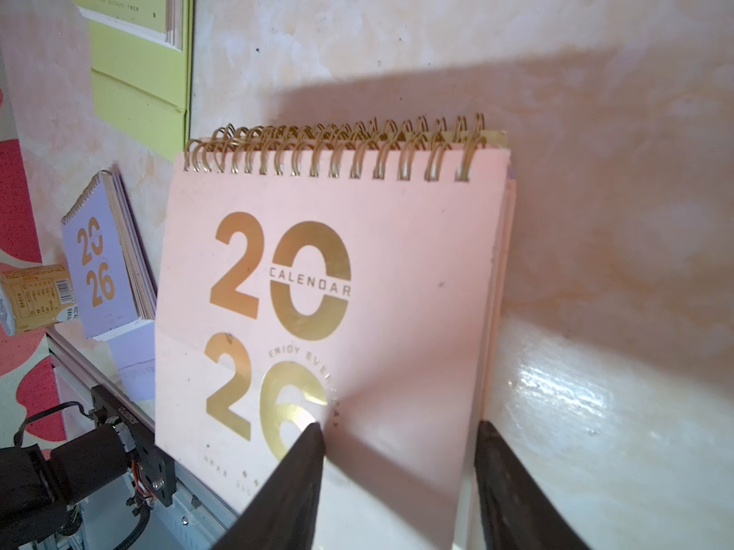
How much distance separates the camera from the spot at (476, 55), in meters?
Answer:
Roughly 0.119 m from the viewpoint.
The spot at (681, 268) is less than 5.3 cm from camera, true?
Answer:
no
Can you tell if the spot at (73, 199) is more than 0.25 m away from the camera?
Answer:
yes
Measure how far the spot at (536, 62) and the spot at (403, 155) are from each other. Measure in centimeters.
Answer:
Around 7.0 cm, point to point.
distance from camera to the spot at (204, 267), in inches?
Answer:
I'd say 5.3 in.
